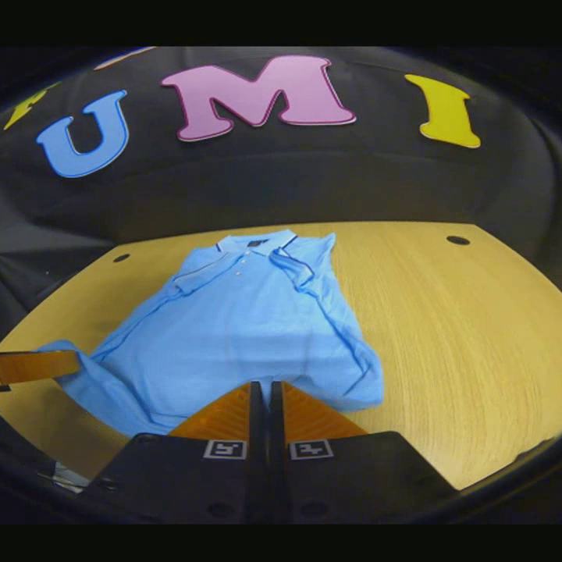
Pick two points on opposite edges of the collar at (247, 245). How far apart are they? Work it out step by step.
Physical span ≈ 16.9 cm
Endpoints: (217, 249), (291, 240)
Span in pixels = √((291 - 217)² + (249 - 240)²) = 75 px
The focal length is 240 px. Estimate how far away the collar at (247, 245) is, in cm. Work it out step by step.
Distance = focal length · physical span / span in pixels = 240 · 16.9 / 75 = 54.1 cm
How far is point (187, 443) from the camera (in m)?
0.067
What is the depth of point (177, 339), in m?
0.286
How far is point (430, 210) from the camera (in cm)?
47.9
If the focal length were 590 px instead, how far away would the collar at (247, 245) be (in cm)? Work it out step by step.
Distance = focal length · physical span / span in pixels = 590 · 16.9 / 75 = 132.9 cm
